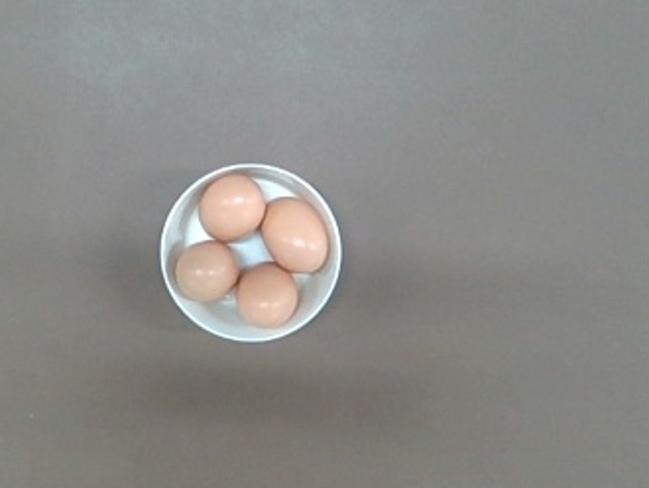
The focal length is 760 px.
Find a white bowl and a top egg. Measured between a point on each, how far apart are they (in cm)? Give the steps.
White bowl: at (181, 233), depth ≈ 52.4 cm
Top egg: at (231, 209), depth ≈ 49.7 cm
Offset in the image plane ≈ 3.6 cm
Depth offset = 52.4 - 49.7 = 2.7 cm
Straight-line distance = √(offset in the image plane² + depth offset²) = √(3.6² + 2.7²) = 4.5 cm
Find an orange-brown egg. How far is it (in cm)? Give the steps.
Pixel: (295, 235)
Edge pixels: (295, 199), (295, 272)
Span in the image = 272 - 199 = 73 px
Actual span ≈ 4.9 cm
Depth = focal length · actual span / span in the image = 760 · 4.9 / 73 = 51.0 cm
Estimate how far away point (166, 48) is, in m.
0.523
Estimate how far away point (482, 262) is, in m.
0.548
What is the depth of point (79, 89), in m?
0.531
